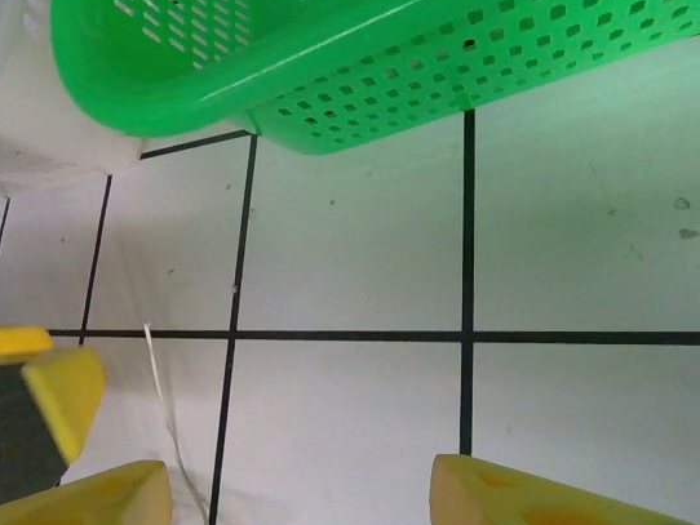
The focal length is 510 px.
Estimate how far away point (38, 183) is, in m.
0.301
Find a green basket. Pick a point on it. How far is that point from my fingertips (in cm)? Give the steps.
Where the fingertips would meet: pixel (297, 486), depth ~ 9.3 cm
Green basket: pixel (326, 67), depth ~ 11.7 cm
Ahead = object depth - fingertip depth = 11.7 - 9.3 = 2.4 cm
Right of the fingertips ~ 0.7 cm
Down from the fingertips ~ -8.8 cm
Total distance = sqrt(ahead**2 + right**2 + down**2) = sqrt(2.4**2 + 0.7**2 + (-8.8)**2) = 9.1 cm
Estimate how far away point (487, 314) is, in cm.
17.4
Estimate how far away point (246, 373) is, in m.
0.217
